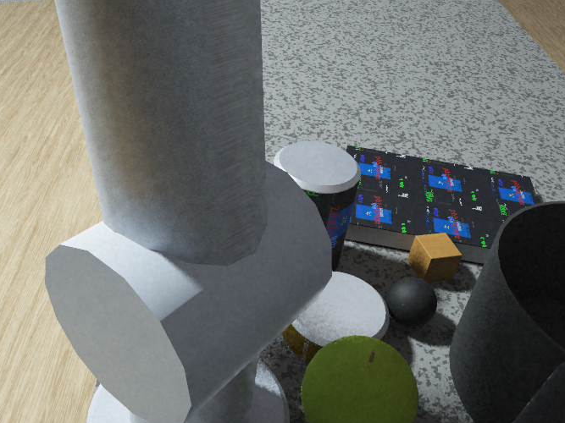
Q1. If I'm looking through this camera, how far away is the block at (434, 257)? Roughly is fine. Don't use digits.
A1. fifty-three centimetres

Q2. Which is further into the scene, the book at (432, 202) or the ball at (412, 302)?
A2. the book

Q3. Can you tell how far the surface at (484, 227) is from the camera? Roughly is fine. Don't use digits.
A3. fifty-nine centimetres

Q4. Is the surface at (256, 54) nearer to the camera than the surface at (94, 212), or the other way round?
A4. the surface at (256, 54)

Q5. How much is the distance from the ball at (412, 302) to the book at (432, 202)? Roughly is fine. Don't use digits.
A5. seventeen centimetres

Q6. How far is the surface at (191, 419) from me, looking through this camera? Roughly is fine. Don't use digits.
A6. thirty-one centimetres

